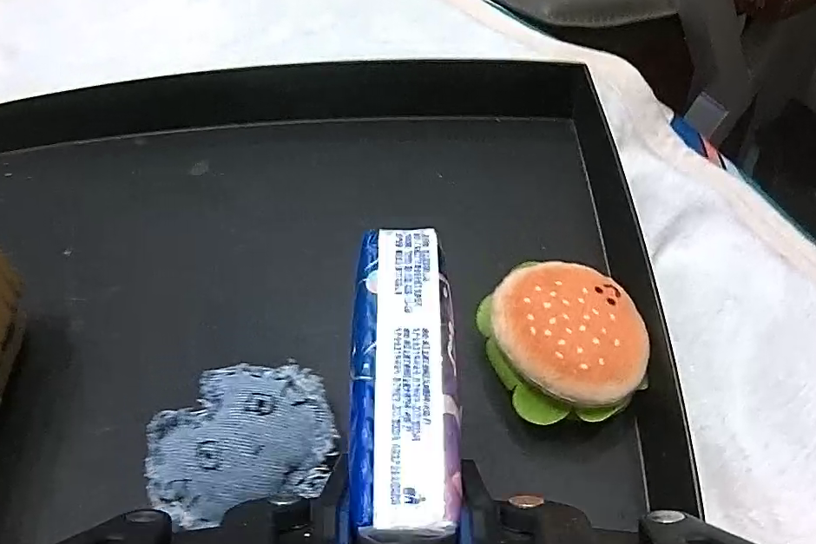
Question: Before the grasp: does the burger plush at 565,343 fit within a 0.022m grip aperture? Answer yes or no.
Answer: no

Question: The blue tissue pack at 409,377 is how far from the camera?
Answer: 0.116m

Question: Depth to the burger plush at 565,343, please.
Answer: 0.202m

